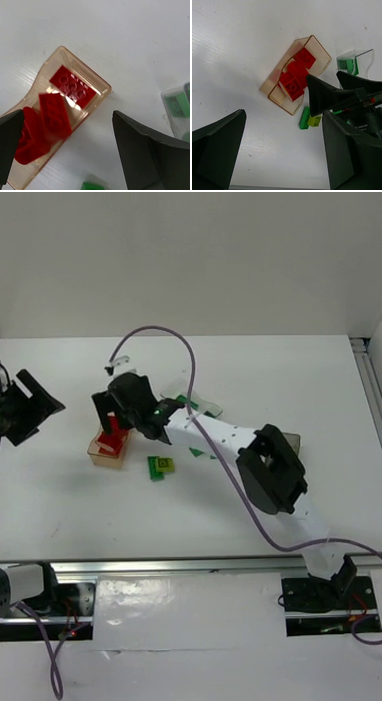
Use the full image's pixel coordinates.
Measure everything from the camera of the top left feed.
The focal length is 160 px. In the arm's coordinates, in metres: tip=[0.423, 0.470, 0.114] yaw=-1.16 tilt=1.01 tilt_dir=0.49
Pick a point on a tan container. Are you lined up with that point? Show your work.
Tan container: at (99, 85)
Spot straight below the gripper: (77, 114)
Error right in the image ≈ 0.033 m
Error up in the image ≈ 0.035 m
Image right, in the arm's axes = (cos(yaw), sin(yaw)) = (cos(-1.16), sin(-1.16)) = (0.399, -0.917)
Image up, in the arm's axes = (-sin(yaw), cos(yaw)) = (0.917, 0.399)
Move = error right × image right + error up × image up = 0.033 × (0.399, -0.917) + 0.035 × (0.917, 0.399) = (0.045, -0.016) m
Goal = tip + move = (0.423, 0.470) + (0.045, -0.016) = (0.468, 0.454) m
Distance to move = √(0.045² + (-0.016)²) = 0.048 m
Lined up (within 0.02 m)? 0.048 ≥ 0.02, so no
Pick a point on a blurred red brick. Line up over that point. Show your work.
Blurred red brick: at (55, 115)
Spot straight below the gripper: (77, 114)
Error right in the image ≈ -0.023 m
Error up in the image ≈ -0.001 m
Image right, in the arm's axes = (cos(yaw), sin(yaw)) = (cos(-1.16), sin(-1.16)) = (0.399, -0.917)
Image up, in the arm's axes = (-sin(yaw), cos(yaw)) = (0.917, 0.399)
Move = error right × image right + error up × image up = -0.023 × (0.399, -0.917) + (-0.001) × (0.917, 0.399) = (-0.010, 0.021) m
Goal = tip + move = (0.423, 0.470) + (-0.010, 0.021) = (0.413, 0.491) m
Distance to move = √((-0.010)² + 0.021²) = 0.023 m
Lined up already (within 0.02 m)? 0.023 ≥ 0.02, so no
